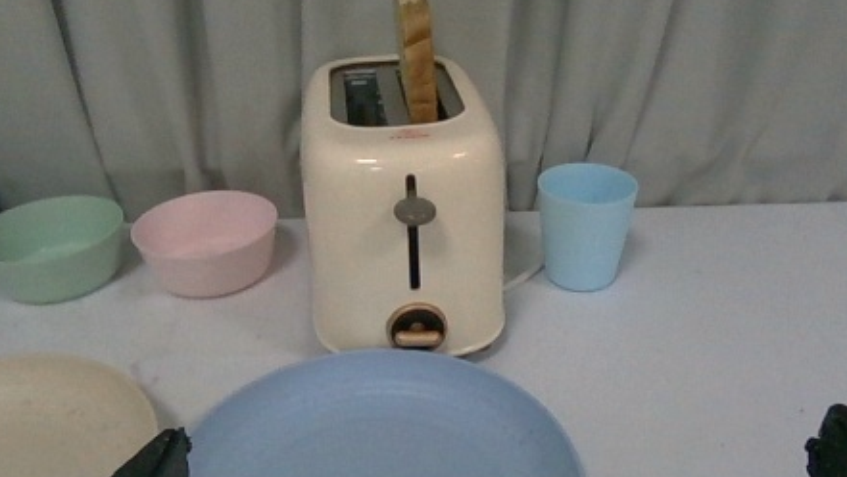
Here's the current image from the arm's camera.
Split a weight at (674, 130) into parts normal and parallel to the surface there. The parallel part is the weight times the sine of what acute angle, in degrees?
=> ~81 deg
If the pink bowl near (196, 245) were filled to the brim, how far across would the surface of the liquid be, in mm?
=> ~111 millimetres
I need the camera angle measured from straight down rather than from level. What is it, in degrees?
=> ~61 deg
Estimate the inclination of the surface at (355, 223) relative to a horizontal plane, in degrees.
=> ~86 deg
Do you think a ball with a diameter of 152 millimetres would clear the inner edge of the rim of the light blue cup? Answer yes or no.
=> no
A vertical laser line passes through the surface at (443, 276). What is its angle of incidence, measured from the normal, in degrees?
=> ~87 deg
